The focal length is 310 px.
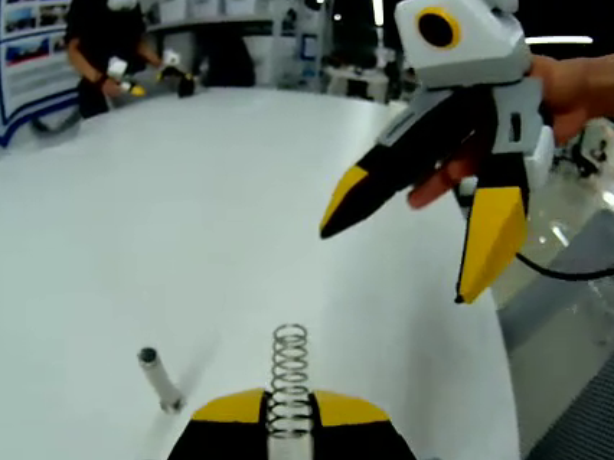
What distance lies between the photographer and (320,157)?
0.580 m

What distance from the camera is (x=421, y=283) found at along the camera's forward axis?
0.293 m

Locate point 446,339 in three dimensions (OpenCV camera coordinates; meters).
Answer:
(0.121, 0.091, 0.232)

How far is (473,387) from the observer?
0.190 metres

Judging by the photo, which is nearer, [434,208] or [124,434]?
[124,434]

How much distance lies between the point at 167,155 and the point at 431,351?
0.541 metres

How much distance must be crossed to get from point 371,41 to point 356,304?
634.5 cm

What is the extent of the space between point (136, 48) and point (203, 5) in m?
1.257

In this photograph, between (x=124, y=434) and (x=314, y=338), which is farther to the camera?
(x=314, y=338)

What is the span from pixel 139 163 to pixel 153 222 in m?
0.231

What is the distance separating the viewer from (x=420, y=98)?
18.8 cm

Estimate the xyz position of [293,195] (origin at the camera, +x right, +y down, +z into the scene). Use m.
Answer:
(-0.019, -0.048, 0.427)

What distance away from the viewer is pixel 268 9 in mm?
2046

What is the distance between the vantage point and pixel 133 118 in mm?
836

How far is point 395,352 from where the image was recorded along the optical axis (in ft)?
0.716

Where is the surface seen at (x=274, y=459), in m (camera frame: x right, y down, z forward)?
(-0.016, 0.133, 0.141)

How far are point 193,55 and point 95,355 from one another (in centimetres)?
319.0

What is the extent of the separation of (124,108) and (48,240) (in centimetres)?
98.6

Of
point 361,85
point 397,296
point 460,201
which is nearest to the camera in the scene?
point 397,296

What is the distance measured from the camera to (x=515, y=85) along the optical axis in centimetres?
12.9

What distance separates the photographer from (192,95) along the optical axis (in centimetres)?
124.0

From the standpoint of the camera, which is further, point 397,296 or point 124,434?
point 397,296

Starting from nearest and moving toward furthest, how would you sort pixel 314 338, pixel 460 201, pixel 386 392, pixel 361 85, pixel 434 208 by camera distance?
pixel 386 392, pixel 314 338, pixel 434 208, pixel 460 201, pixel 361 85
